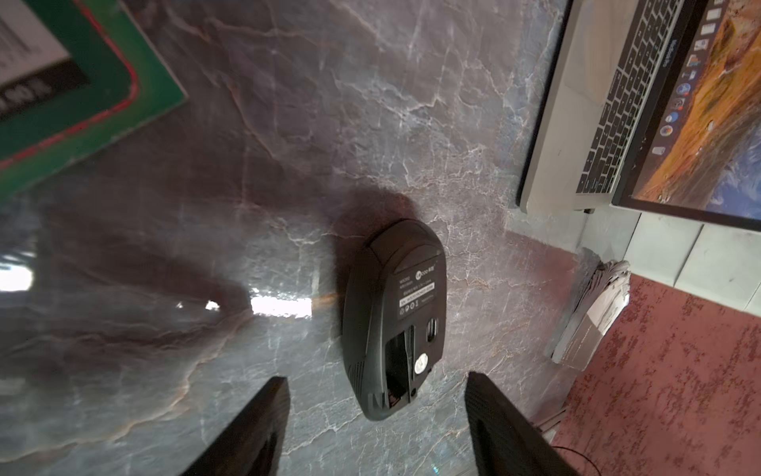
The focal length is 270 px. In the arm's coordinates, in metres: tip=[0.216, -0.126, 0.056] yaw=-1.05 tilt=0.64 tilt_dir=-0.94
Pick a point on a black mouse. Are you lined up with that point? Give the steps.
Black mouse: at (396, 317)
Spot straight below the gripper: (321, 316)
Error right in the image ≈ 0.022 m
Error up in the image ≈ 0.008 m
Image right, in the arm's axes = (cos(yaw), sin(yaw)) = (cos(-1.05), sin(-1.05)) = (0.498, -0.867)
Image up, in the arm's axes = (-sin(yaw), cos(yaw)) = (0.867, 0.498)
Move = error right * image right + error up * image up = 0.022 * (0.498, -0.867) + 0.008 * (0.867, 0.498) = (0.018, -0.015) m
Goal = tip + move = (0.216, -0.126) + (0.018, -0.015) = (0.234, -0.141) m
Distance to move = sqrt(0.018^2 + (-0.015)^2) = 0.023 m
Lined up (within 0.02 m)? 0.023 >= 0.02, so no
